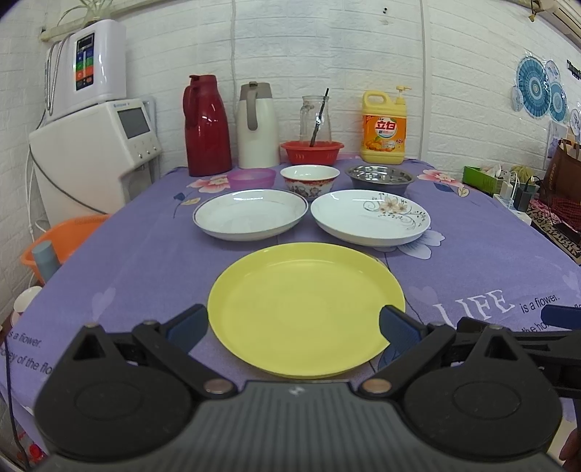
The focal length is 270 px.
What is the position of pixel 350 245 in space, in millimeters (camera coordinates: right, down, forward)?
(67, 5, 355)

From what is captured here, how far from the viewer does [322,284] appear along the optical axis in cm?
28.1

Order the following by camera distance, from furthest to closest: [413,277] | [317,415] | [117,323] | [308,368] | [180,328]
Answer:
[413,277] > [117,323] > [308,368] > [180,328] > [317,415]

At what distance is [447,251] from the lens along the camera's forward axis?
33.6 cm

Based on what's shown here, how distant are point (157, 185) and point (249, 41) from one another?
1.787 feet

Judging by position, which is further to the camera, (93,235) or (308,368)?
(93,235)

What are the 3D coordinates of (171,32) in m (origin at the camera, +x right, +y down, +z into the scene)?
(-0.438, -0.710, 0.631)

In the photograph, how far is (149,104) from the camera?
2.411 feet

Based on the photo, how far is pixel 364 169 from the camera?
558 millimetres

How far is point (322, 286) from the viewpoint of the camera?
27.8cm

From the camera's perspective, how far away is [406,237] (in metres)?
0.313

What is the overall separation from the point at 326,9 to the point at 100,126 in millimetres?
791

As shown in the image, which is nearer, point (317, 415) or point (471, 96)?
point (317, 415)

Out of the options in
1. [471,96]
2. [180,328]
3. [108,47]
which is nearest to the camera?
[180,328]

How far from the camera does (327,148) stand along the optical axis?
70.4 centimetres

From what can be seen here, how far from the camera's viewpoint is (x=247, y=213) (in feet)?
1.424

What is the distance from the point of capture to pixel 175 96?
0.751 metres

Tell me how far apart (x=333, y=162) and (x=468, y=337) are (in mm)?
731

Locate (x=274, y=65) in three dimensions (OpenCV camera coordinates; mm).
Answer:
(-83, -567, 740)

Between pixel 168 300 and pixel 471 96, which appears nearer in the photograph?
pixel 168 300

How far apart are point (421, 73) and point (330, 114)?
1.259 feet

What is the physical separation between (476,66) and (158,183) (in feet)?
4.005

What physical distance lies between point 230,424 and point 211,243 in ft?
1.110
